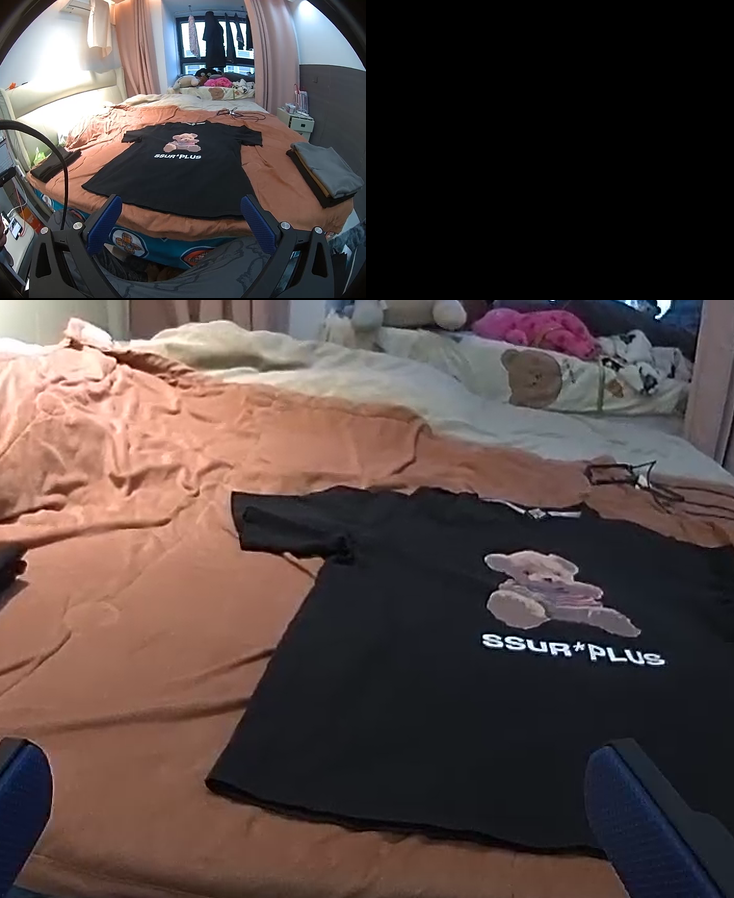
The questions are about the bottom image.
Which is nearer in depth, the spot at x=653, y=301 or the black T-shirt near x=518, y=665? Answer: black T-shirt near x=518, y=665
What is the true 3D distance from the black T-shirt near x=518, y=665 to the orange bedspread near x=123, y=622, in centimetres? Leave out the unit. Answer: 36.9
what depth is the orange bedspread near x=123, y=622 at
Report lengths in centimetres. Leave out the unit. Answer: 56.4
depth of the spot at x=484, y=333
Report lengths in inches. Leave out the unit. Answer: 78.5
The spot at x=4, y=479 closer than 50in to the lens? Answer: yes
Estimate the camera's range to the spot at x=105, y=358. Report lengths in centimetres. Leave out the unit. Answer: 104.1
